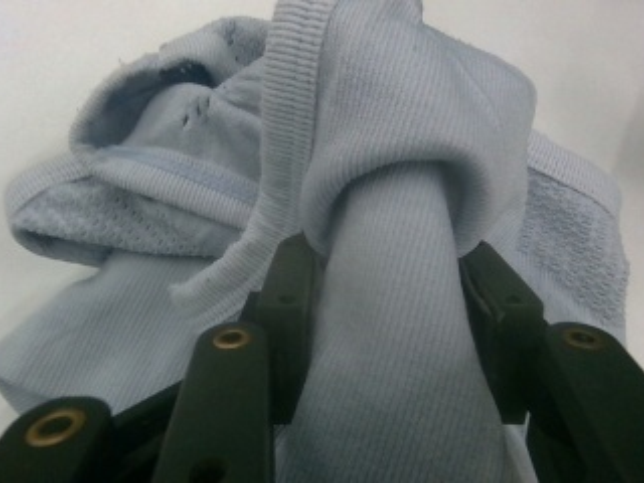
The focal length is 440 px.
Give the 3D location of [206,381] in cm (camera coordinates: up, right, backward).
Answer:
(-2.0, -1.6, -6.2)

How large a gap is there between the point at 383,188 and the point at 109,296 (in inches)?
4.03

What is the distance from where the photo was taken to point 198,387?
0.199 feet

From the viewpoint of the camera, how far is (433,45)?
0.090 m

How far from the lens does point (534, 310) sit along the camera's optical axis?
0.075 m

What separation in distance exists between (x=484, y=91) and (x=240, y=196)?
0.074 meters

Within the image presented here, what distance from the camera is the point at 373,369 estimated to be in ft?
0.238

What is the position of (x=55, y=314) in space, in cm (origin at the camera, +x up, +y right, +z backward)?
(-2.3, -8.2, -13.6)

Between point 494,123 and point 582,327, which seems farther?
point 494,123

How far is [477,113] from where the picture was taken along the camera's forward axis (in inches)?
3.56

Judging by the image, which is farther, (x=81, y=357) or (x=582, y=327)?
(x=81, y=357)

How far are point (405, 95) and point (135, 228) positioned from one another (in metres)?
0.103

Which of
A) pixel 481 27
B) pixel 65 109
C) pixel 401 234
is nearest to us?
pixel 401 234

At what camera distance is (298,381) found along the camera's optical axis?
0.247ft

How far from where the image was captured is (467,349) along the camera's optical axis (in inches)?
2.89

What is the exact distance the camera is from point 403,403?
7.0 centimetres

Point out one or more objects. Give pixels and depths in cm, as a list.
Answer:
- grey-blue garment [393, 202]: 8.4 cm

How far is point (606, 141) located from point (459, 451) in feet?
0.935
